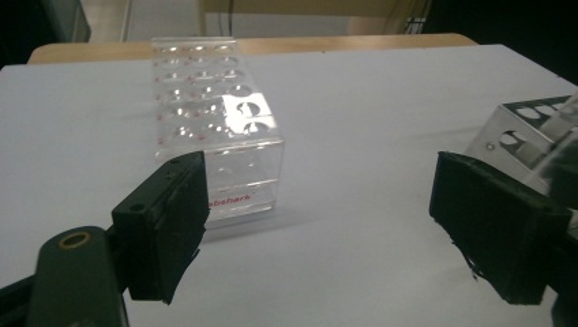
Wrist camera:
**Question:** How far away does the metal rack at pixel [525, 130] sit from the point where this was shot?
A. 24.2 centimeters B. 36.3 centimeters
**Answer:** A.

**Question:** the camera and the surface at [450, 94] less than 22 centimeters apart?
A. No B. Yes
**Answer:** A.

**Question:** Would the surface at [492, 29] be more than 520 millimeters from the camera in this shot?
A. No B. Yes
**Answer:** B.

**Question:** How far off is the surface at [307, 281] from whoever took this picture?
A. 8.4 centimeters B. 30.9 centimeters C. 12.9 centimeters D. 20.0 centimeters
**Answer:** D.

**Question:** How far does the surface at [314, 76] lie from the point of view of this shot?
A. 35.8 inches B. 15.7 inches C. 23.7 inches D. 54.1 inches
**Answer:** B.

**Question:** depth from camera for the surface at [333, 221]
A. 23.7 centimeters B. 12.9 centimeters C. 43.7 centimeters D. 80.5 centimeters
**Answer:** A.

